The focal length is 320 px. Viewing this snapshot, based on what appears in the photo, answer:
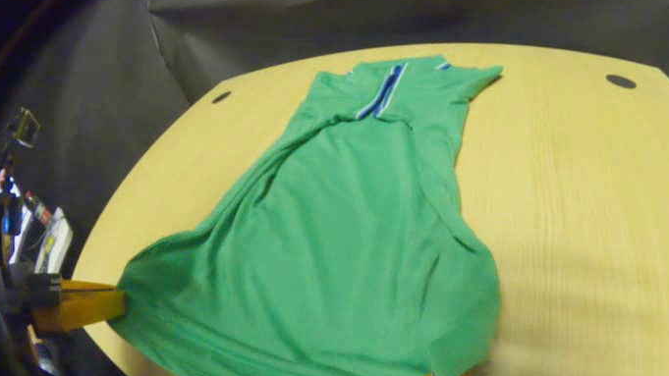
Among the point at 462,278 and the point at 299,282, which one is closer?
the point at 462,278

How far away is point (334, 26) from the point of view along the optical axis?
0.683 meters

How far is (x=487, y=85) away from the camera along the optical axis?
399 millimetres

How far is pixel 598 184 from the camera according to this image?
219mm

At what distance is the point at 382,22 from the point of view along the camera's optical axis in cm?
62.8

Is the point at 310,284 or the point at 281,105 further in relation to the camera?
the point at 281,105

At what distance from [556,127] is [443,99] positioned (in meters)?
0.147

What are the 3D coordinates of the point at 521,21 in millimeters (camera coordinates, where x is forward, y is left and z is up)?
(478, -321, 416)

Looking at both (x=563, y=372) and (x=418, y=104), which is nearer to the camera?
(x=563, y=372)

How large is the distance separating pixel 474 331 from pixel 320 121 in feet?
1.136

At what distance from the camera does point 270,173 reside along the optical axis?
37.3cm

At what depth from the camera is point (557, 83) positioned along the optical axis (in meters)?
0.363

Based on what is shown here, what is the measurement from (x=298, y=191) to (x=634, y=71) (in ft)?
2.073

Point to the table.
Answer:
(634, 256)

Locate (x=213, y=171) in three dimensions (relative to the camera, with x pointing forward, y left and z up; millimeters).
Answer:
(457, 189, 36)

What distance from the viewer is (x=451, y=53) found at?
527mm

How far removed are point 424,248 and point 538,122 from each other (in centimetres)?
23.4

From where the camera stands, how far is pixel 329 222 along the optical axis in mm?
289
